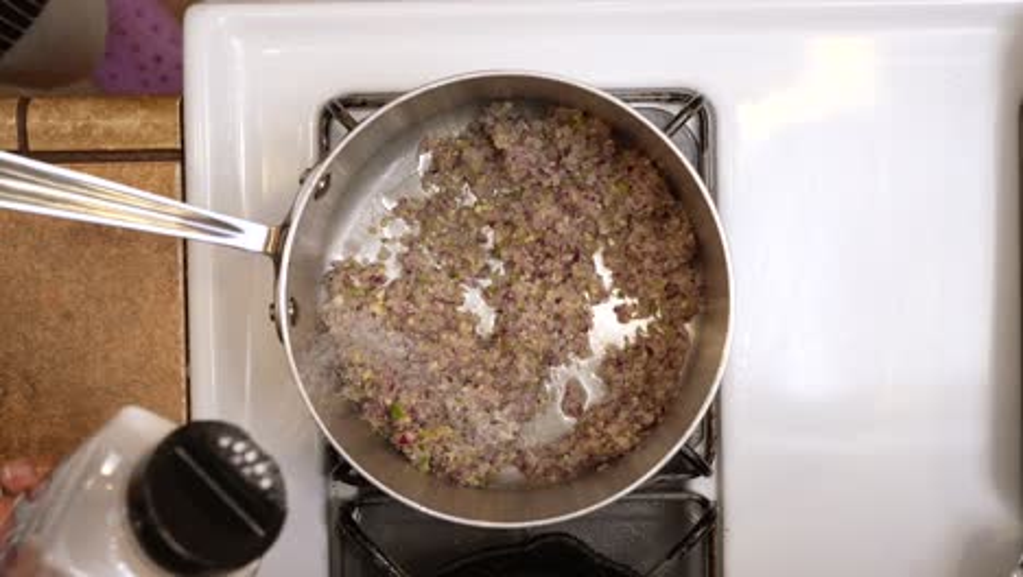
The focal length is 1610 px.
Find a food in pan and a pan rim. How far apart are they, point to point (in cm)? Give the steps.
Food in pan: pixel (519, 300), depth ≈ 77.5 cm
Pan rim: pixel (285, 293), depth ≈ 70.7 cm
Gap across the image ≈ 10.3 cm
Depth gap = 77.5 − 70.7 = 6.8 cm
Distance = √(gap across the image² + depth gap²) = √(10.3² + 6.8²) = 12.3 cm
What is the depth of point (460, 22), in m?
0.774
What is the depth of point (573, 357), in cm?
78.4
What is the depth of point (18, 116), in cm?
77.4
